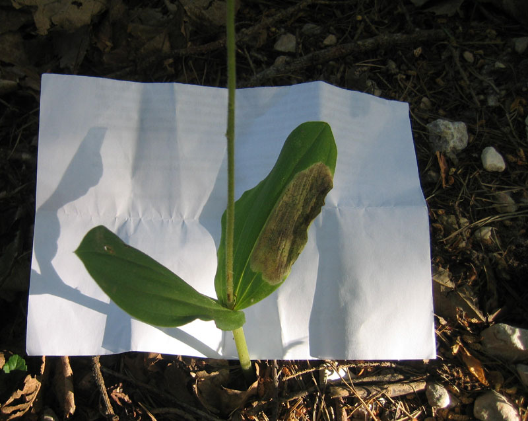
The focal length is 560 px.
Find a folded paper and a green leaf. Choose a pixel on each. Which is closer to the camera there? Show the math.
Folded paper: pixel (185, 207), depth: about 44.4 cm
Green leaf: pixel (278, 215), depth: about 34.4 cm
Depths: 34.4 < 44.4
Answer: green leaf
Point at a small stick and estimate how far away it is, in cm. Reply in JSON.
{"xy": [346, 51], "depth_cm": 48.9}
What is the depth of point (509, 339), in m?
0.401
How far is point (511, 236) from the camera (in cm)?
43.3
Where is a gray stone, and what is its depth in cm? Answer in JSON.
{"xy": [447, 135], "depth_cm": 45.8}
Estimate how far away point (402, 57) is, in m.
0.493
